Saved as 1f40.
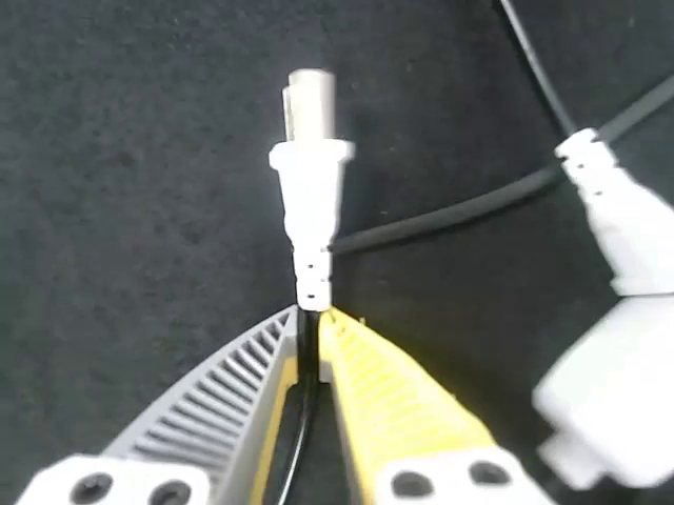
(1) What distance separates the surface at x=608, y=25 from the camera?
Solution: About 11.6 centimeters.
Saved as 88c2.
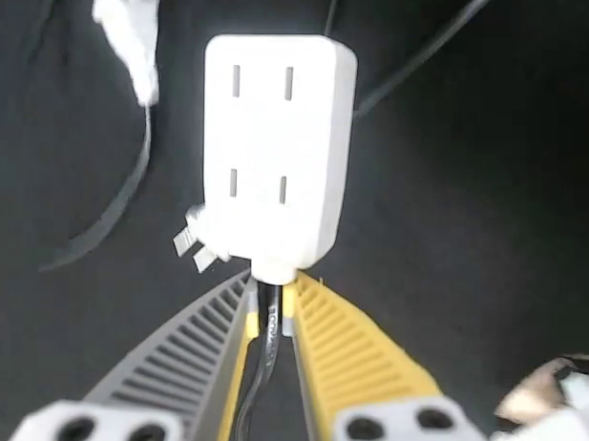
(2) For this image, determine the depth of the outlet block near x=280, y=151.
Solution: About 10.4 centimeters.
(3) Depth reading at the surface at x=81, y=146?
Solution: About 19.8 centimeters.
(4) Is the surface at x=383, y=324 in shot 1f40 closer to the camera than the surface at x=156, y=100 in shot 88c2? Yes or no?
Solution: Yes.
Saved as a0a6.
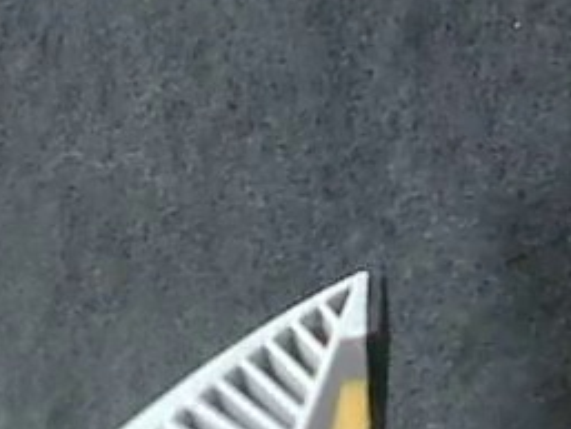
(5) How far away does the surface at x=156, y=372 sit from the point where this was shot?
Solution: About 17.3 centimeters.
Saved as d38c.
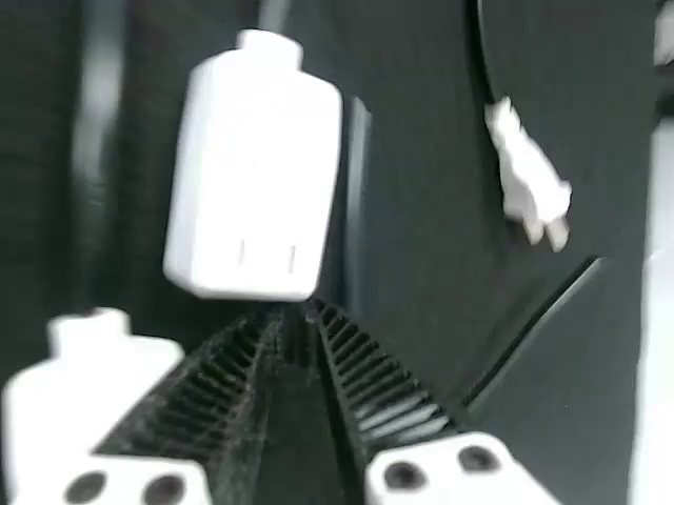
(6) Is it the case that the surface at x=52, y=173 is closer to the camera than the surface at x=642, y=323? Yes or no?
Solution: Yes.
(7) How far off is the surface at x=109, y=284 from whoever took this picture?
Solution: About 10.3 centimeters.
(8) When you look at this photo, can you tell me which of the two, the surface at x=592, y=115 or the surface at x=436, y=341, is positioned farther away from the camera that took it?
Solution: The surface at x=592, y=115.
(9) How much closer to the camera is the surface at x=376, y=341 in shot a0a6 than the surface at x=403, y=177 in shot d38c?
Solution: 3.3 centimeters.
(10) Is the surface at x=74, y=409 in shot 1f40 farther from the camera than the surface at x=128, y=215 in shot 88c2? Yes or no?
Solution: No.
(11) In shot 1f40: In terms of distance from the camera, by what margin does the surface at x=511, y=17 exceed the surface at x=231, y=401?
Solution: About 2.3 centimeters.
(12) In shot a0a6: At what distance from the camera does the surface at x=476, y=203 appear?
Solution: About 14.8 centimeters.
